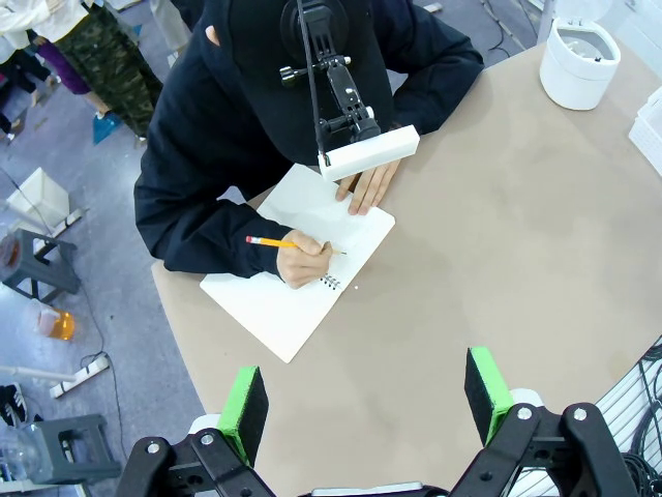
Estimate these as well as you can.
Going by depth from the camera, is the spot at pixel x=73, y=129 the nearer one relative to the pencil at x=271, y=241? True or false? false
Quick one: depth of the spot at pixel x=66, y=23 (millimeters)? 1073 mm
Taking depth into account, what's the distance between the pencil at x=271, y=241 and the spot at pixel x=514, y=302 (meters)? 0.371 m
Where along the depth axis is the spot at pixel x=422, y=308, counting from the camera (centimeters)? 53.9 cm
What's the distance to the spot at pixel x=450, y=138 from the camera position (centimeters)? 61.6 cm
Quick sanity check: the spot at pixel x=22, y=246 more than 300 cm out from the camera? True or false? false
